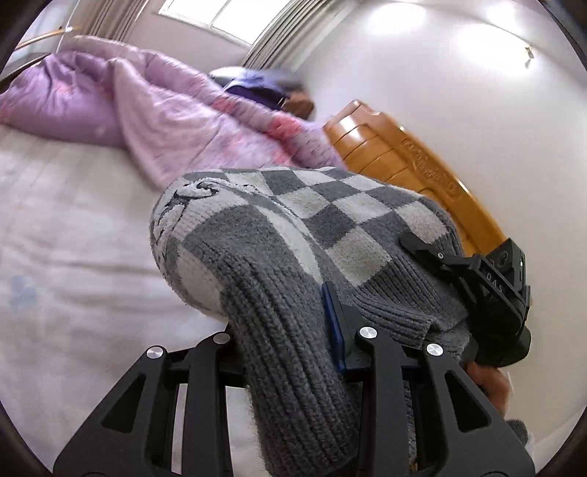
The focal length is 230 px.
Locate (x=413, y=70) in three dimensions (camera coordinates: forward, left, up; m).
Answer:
(1.207, -0.923, 1.293)

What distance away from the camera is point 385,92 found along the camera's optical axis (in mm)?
1417

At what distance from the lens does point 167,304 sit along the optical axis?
36.6 cm

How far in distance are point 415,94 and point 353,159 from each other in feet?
2.382

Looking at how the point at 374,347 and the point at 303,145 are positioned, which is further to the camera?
the point at 303,145

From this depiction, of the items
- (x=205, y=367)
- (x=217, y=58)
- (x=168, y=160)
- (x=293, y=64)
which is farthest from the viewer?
(x=293, y=64)

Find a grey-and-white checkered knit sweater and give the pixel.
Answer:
[301,235]

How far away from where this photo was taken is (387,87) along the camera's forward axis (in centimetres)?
140.3

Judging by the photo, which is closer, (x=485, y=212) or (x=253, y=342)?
(x=253, y=342)

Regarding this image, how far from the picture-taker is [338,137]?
4.975ft

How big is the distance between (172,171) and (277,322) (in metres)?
0.623

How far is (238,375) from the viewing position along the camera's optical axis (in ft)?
0.213

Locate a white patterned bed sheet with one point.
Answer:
(66, 264)

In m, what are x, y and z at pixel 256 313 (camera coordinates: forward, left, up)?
(0.073, 0.013, -0.026)

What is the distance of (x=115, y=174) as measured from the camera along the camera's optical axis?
0.442 meters

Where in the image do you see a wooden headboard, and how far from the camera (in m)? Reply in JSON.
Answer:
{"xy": [422, 176], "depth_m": 1.062}

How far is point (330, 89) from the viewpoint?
193.0cm

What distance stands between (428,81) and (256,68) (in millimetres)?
2113

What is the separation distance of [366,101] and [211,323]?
1901mm

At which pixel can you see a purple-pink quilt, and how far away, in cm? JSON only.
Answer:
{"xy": [158, 121], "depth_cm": 51.6}

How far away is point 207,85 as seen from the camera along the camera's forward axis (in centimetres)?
78.2
